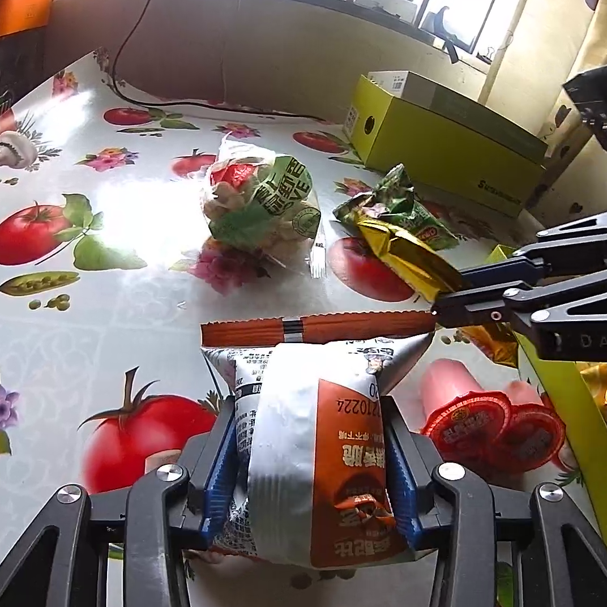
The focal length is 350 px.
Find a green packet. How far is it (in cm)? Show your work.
Location: (274, 212)
Edge pixels: (239, 248), (311, 181)
Apparent size = sqrt((311 - 239)**2 + (248 - 181)**2) = 98 px
Actual size ~ 6.1 cm
Depth = focal length * actual size / apparent size = 350 * 6.1 / 98 = 21.8 cm
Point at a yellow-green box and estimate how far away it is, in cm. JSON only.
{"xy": [441, 153], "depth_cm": 37.6}
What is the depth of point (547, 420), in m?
0.13
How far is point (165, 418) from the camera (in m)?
0.13
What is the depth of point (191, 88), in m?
0.50
